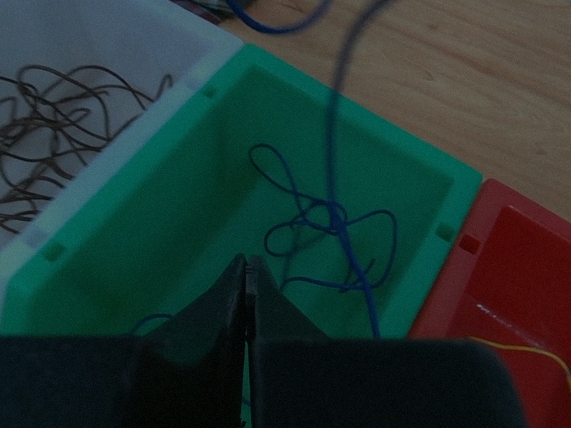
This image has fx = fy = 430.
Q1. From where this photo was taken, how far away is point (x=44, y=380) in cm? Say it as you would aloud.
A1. three centimetres

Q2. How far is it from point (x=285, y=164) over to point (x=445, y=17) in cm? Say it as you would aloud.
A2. twenty-one centimetres

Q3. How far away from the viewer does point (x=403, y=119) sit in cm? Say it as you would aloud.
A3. twenty-nine centimetres

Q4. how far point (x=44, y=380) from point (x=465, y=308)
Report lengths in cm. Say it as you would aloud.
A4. twenty-three centimetres

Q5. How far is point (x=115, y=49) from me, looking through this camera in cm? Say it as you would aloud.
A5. twenty-three centimetres

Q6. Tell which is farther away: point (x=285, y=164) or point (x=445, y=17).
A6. point (x=445, y=17)

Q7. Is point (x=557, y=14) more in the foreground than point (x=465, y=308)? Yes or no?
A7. no

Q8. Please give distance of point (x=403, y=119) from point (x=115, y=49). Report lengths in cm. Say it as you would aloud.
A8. nineteen centimetres

